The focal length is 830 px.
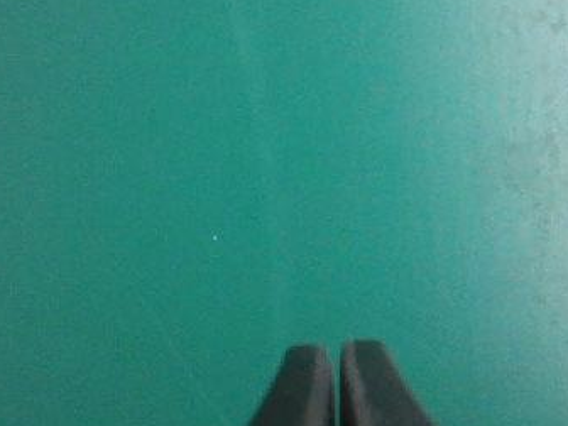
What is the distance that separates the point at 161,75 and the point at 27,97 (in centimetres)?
6.9

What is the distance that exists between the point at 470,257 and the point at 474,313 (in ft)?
0.071

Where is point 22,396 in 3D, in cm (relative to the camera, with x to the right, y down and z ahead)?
(-11.2, 7.9, 37.2)

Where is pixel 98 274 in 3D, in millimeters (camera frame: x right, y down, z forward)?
(-81, 27, 373)

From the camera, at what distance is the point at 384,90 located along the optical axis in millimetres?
350

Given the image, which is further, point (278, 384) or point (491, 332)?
point (491, 332)

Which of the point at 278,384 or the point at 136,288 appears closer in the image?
the point at 278,384

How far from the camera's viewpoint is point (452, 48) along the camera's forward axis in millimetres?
345

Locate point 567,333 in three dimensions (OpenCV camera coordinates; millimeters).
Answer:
(104, 45, 306)

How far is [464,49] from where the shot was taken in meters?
0.343

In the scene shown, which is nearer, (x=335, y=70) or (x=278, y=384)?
(x=278, y=384)

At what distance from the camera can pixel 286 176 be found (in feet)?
1.163

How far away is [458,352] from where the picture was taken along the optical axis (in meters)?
0.316

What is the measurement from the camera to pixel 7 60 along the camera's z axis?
41.4 centimetres

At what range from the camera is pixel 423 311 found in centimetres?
32.4

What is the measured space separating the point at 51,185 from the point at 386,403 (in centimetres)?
31.9

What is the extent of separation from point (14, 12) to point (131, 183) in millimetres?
115

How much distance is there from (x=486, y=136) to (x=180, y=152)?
5.27 inches

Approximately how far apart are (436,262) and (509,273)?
0.092 ft

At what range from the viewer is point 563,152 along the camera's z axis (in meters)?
0.320

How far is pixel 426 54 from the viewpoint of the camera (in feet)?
1.140
